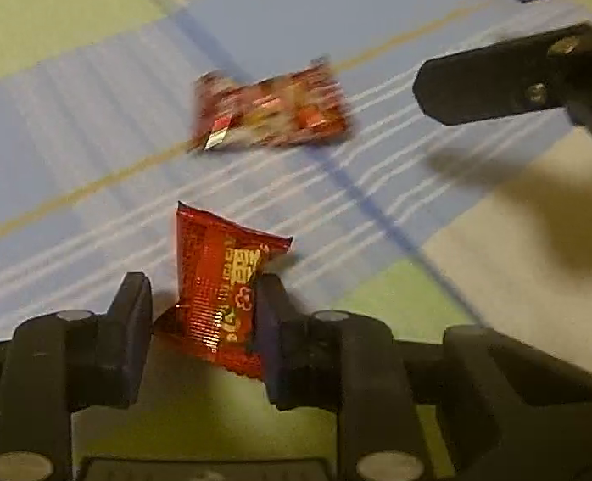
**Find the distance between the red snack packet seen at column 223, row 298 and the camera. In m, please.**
0.16

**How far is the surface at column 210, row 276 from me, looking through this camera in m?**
0.16

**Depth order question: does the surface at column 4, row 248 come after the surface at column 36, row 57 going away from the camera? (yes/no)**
no

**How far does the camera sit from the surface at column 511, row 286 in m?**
0.19

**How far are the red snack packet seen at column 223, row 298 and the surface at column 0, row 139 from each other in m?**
0.11

